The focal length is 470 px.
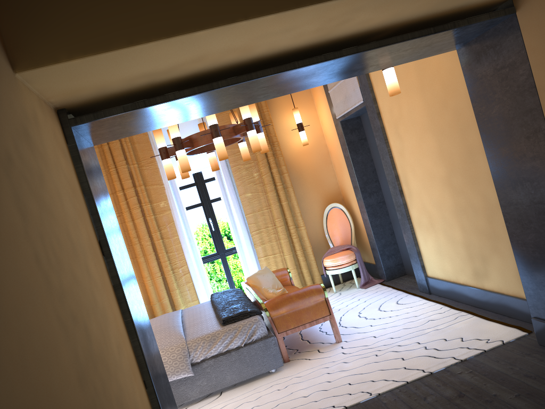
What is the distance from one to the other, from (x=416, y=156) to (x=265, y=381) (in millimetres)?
2512

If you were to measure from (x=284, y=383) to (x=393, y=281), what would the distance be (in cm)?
267

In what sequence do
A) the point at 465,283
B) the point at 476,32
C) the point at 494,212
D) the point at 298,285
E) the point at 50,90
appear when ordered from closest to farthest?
the point at 50,90 → the point at 476,32 → the point at 494,212 → the point at 465,283 → the point at 298,285

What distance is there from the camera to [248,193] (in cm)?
647

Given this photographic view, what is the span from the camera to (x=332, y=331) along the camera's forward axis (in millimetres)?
4481

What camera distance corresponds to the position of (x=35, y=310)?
113 cm

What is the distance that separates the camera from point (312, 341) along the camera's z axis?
15.5 ft

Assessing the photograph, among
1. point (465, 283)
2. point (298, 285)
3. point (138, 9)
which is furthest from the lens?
point (298, 285)

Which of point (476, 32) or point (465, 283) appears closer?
point (476, 32)

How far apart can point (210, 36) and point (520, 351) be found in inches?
115

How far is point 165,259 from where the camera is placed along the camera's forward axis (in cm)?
619

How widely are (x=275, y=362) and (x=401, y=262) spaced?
2.70 m

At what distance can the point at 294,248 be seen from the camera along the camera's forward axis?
21.7ft

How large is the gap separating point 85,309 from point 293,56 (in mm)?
1631

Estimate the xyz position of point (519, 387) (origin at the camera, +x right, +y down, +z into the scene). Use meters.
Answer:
(1.48, 1.04, 2.83)

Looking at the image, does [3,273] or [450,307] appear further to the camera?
[450,307]

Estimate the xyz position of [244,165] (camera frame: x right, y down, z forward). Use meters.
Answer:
(-0.39, -0.66, 6.45)

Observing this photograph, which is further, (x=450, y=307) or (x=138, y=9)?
(x=450, y=307)

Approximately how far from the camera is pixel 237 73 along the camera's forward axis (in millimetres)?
2482

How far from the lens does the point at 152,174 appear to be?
20.4 ft

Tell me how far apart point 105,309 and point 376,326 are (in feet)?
10.7

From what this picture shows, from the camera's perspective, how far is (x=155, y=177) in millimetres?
6230

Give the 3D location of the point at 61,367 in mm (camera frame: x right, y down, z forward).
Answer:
(-530, 384, 1185)
